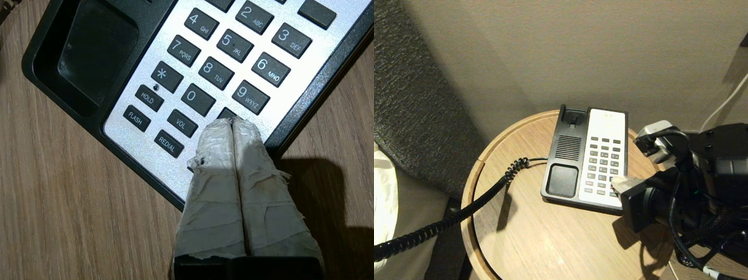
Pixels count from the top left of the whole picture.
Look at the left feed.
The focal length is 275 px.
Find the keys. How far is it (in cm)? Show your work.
Position in the image: (215, 72)
Edge pixels: (203, 64), (228, 82)
Size in pixels = √((228 − 203)² + (82 − 64)²) = 31 px
Actual size ≈ 1.4 cm
Depth = focal length × actual size ÷ size in pixels = 275 × 1.4 ÷ 31 = 12.4 cm
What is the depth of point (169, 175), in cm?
13.0
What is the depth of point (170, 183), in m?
0.13
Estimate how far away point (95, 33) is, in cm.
14.7
